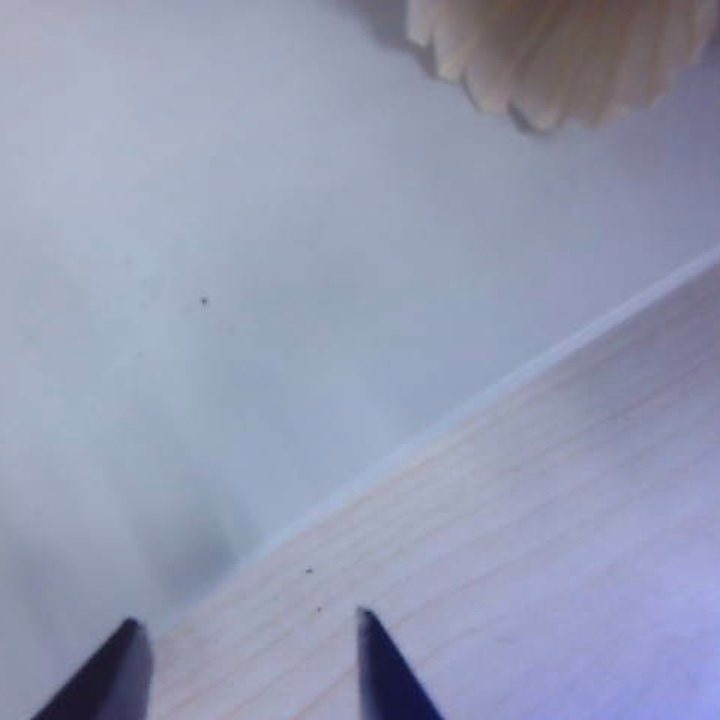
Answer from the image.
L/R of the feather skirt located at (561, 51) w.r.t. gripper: right
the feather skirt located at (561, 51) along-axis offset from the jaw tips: 10.6 cm
